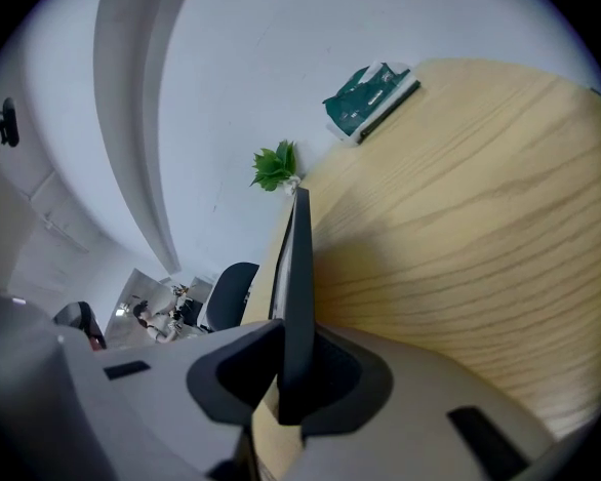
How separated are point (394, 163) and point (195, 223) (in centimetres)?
111.9

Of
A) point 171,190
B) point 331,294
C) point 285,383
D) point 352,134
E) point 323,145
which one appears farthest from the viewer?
point 171,190

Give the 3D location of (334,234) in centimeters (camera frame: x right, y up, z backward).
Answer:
(4.4, 0.8, -19.7)

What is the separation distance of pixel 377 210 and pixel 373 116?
0.627 feet

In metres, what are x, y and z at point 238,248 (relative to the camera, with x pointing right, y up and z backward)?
(-0.453, -0.059, -1.076)

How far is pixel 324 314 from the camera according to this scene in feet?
0.471

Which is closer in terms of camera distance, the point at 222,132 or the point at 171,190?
the point at 222,132

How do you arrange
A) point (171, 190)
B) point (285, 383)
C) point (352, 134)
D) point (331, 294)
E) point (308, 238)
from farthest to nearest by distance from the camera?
point (171, 190) > point (352, 134) > point (331, 294) > point (308, 238) > point (285, 383)

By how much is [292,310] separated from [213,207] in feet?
2.729

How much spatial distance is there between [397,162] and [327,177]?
0.584 feet

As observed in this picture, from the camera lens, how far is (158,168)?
0.573 m

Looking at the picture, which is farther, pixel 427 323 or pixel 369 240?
pixel 369 240

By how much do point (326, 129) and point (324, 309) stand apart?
0.446 metres

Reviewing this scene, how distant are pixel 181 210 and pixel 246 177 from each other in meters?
0.623

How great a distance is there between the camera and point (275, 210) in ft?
2.248

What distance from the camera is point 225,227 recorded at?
88.5 centimetres

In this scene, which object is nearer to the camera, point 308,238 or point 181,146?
point 308,238

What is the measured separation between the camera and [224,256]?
1276 millimetres

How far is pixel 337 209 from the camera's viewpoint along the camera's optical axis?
219mm

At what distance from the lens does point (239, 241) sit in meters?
0.988

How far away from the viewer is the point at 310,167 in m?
0.485

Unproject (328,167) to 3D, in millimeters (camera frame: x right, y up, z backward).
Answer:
(67, 171, -343)

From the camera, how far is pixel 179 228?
103.2 cm
